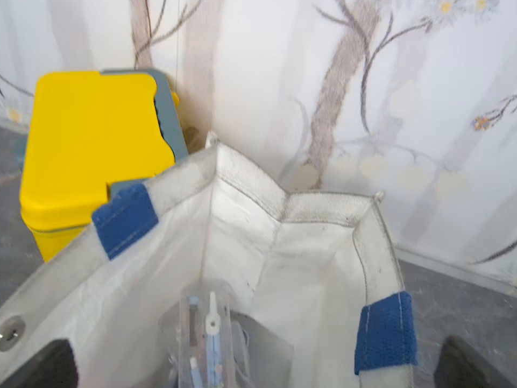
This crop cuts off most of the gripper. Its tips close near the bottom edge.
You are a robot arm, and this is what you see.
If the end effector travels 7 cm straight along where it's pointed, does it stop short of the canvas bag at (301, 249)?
yep

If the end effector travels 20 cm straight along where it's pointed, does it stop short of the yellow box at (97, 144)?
yep

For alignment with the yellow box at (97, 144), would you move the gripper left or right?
My answer: left.

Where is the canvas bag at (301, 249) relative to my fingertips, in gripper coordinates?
You'd move 0.038 m right, 0.095 m down and 0.156 m forward.

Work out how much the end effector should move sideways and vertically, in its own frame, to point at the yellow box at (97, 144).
It's 0.172 m left and 0.082 m down.

